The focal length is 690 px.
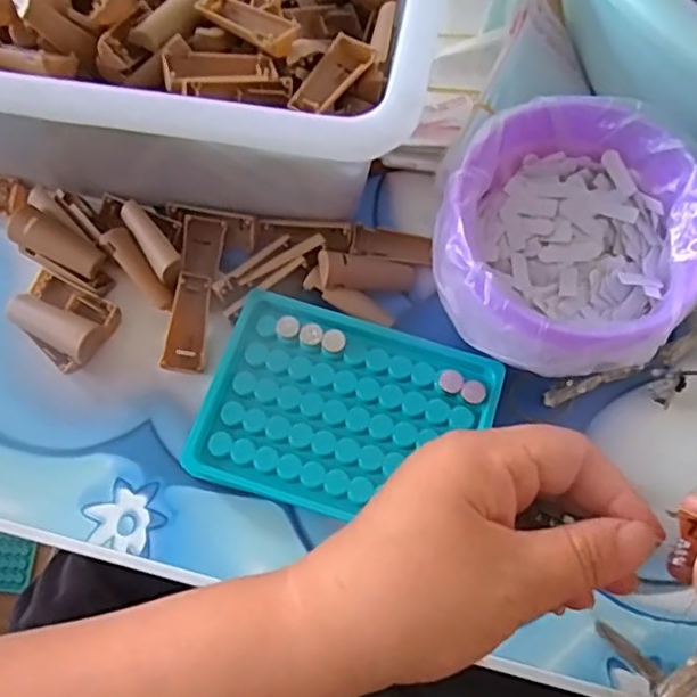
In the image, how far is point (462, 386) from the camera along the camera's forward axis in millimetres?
331

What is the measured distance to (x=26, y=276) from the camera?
1.199 feet

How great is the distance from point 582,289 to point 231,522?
194 mm

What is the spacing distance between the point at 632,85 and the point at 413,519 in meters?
0.25

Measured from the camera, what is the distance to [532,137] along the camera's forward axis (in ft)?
1.02

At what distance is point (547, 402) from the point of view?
0.34 m

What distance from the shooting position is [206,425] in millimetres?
331

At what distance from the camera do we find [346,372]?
0.34m

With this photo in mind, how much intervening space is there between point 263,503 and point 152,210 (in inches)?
6.84

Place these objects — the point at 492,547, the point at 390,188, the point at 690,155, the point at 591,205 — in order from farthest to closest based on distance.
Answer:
the point at 390,188 > the point at 591,205 > the point at 690,155 > the point at 492,547

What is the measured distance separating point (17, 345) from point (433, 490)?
0.794ft

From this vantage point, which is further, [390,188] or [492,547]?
[390,188]

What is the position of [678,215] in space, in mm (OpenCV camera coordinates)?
(140, -56, 294)

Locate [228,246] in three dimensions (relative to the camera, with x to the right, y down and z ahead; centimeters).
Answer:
(-6.6, -5.6, 38.0)

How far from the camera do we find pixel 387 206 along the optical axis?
39.2cm

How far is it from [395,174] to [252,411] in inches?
6.43

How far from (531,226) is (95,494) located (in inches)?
9.59

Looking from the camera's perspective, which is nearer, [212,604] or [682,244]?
[212,604]

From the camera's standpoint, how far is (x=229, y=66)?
32.4cm

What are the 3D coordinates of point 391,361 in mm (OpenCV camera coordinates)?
(21, 6, 341)

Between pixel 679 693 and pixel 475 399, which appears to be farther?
pixel 475 399

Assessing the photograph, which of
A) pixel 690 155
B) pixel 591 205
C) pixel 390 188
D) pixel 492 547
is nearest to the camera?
pixel 492 547

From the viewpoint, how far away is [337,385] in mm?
338
